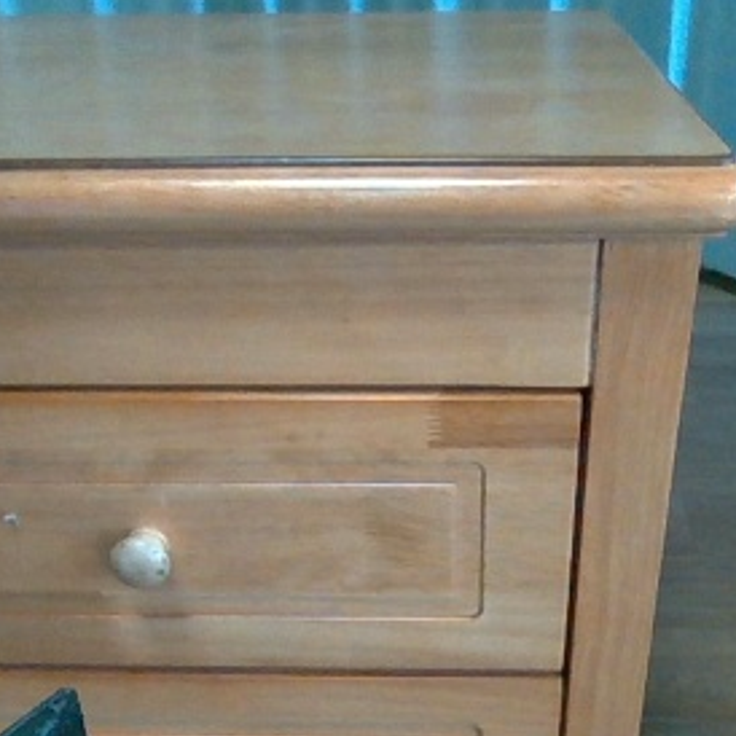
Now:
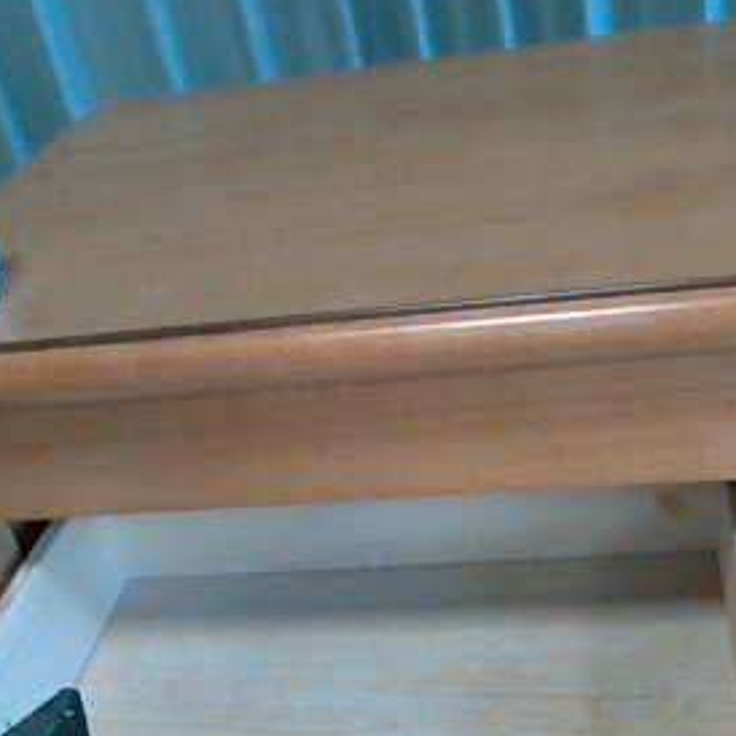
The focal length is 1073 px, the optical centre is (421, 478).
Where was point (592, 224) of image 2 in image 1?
[408, 119]
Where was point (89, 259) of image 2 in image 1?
out of view
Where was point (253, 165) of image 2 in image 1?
[69, 65]
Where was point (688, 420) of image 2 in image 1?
[489, 314]
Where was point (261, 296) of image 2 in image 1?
[52, 146]
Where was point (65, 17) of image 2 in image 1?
out of view
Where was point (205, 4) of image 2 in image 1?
out of view
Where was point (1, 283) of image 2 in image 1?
out of view
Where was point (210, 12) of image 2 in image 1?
out of view
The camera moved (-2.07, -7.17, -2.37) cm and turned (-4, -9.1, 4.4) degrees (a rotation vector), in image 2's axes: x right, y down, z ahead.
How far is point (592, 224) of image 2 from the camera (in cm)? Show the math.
Same point in image 1: (408, 119)
Lens distortion: small
Corrected for the turn = (408, 119) rotated by (4, 9.1, -4.4) degrees = (550, 25)
Parallax in y = 25 - 224 = -199 px
Pixels from centre = 25 - 478 = -453 px
Depth = (focal length × move down - pixels from centre × move ahead) / parallax = (1073 × (-7.17) - (-453) × (-2.37)) / (-199) = (-7693.41 - 1073.61) / (-199) = -8767.02 / (-199) = 44.1 cm
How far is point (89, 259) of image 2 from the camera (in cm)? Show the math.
Same point in image 1: out of view, so can't triangulate
Depth by eye ≈ 50.5 cm
